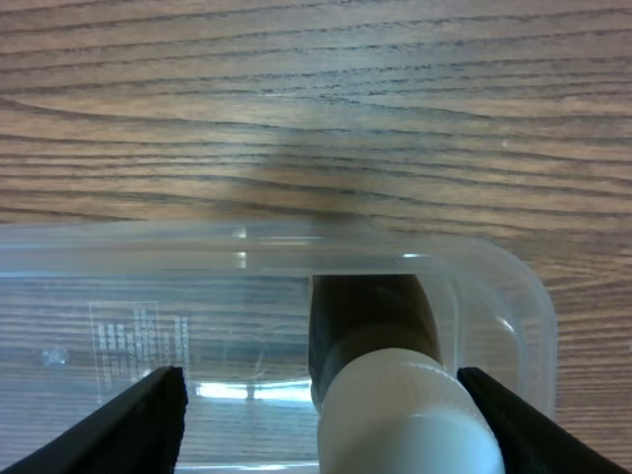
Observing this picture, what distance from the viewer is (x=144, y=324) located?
18.3 cm

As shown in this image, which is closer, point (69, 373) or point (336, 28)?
point (336, 28)

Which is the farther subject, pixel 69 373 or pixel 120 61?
pixel 69 373

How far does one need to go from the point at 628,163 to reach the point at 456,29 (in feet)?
0.293

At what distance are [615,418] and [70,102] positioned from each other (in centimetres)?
27.2

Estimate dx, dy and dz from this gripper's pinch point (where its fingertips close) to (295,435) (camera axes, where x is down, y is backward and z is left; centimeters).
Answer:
(5.5, -9.8, 0.8)

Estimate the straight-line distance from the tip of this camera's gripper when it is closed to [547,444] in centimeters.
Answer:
4.8

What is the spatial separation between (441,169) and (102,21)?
146 mm

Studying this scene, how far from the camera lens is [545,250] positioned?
0.590ft

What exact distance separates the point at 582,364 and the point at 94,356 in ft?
0.707

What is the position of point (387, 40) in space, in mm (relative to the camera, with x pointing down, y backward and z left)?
(-76, -165, -28)

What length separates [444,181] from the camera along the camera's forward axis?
0.175 meters

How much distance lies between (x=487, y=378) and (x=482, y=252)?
10.4cm

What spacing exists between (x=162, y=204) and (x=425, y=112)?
113 mm

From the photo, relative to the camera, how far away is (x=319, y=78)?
0.550 ft

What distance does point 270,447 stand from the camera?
7.63 inches

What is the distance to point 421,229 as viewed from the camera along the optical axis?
178 mm

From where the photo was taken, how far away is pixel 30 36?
16.4 cm

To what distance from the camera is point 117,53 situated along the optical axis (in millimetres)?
166

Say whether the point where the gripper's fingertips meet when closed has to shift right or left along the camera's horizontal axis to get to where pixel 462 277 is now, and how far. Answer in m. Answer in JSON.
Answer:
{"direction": "right", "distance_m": 0.063}

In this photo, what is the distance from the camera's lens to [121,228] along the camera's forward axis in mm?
177

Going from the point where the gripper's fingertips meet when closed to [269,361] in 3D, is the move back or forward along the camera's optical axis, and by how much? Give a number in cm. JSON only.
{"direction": "forward", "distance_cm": 9.1}

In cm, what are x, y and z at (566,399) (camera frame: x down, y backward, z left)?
(7.3, -19.2, -11.3)

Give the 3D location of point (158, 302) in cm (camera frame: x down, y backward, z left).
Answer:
(2.8, -18.1, 6.7)
